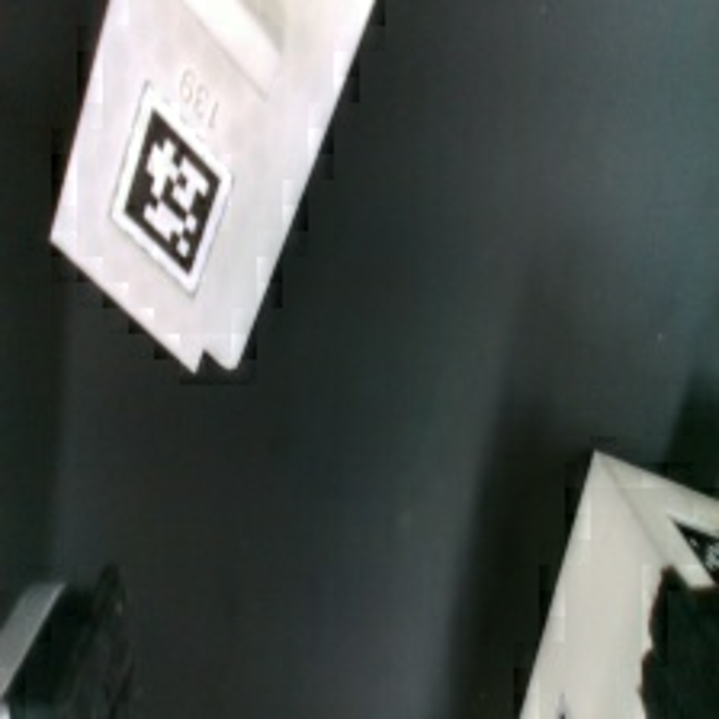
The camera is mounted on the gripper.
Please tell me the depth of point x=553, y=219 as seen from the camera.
17 centimeters.
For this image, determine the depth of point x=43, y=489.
17 centimeters.
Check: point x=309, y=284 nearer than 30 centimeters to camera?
Yep.
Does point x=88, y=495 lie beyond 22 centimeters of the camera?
Nope.
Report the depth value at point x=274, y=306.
17 centimeters.
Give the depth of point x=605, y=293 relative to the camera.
18 centimeters.
